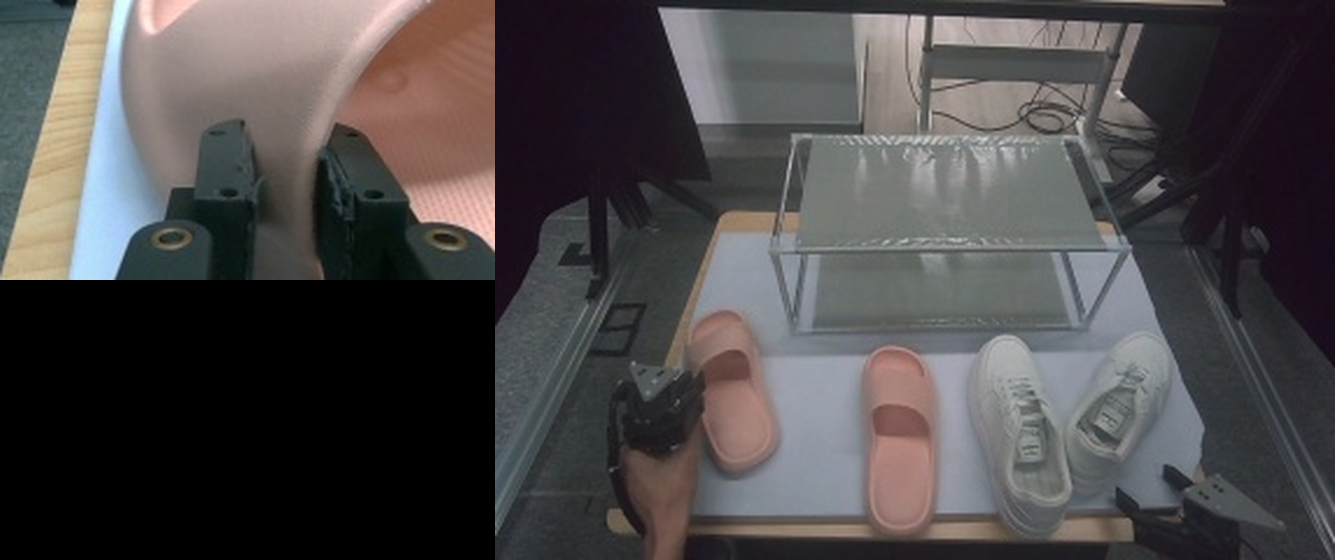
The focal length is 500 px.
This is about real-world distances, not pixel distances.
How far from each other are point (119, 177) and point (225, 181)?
0.097 m

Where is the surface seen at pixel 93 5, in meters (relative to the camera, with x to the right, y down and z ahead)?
(-0.076, -0.066, 0.253)

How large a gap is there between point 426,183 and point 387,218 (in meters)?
0.104

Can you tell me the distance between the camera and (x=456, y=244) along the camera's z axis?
73mm

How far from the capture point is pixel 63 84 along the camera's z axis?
224 millimetres

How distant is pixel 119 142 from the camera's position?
7.26 inches

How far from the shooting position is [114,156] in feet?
0.591

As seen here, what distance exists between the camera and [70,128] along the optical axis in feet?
0.684

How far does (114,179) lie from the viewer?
0.173 meters

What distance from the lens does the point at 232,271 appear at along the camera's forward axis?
0.267 feet

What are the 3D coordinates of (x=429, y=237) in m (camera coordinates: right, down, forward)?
(0.027, 0.014, 0.074)

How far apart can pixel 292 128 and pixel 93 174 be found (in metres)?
0.100

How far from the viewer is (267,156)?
10.3 cm

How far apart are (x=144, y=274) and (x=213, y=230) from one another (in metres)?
0.017

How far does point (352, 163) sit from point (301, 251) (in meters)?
0.021

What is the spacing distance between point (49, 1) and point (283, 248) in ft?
4.681

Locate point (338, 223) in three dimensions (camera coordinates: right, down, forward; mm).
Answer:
(15, 14, 82)

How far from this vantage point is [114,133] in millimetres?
187
